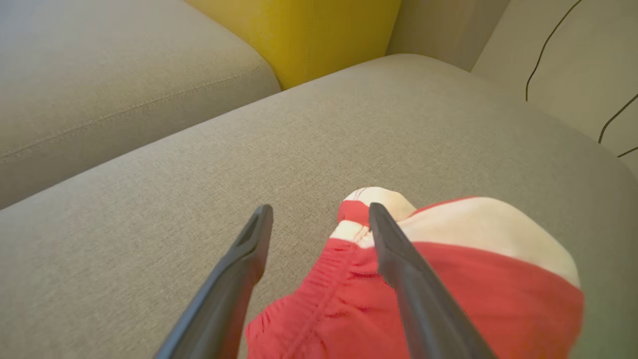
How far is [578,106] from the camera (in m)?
0.577

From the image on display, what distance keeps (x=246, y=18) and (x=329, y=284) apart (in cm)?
61.7

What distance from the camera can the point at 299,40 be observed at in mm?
479

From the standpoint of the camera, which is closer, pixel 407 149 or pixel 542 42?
pixel 407 149

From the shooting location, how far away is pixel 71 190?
21.9 cm

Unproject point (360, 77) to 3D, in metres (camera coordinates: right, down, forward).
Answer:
(0.066, -0.183, 0.393)

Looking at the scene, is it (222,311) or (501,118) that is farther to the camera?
(501,118)

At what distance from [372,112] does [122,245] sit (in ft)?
0.982

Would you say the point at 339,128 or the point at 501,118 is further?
the point at 501,118

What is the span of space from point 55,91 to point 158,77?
0.138 meters

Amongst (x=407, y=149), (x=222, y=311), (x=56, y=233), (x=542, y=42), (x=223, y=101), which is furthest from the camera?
(x=542, y=42)

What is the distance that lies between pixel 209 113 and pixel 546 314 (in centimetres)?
48.1

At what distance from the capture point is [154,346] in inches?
5.67

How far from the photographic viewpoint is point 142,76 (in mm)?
376

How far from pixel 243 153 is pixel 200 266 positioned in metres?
0.122

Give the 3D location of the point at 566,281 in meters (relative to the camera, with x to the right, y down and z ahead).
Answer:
(0.107, 0.040, 0.099)

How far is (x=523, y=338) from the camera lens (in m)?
0.083

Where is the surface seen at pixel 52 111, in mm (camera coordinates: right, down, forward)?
(-368, -108, 314)

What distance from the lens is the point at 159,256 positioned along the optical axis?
0.584ft

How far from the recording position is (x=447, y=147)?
0.955ft

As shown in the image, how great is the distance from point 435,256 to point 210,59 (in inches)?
19.55

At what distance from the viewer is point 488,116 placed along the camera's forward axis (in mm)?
354

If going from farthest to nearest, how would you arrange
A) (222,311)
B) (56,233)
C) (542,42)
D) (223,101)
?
(542,42) → (223,101) → (56,233) → (222,311)
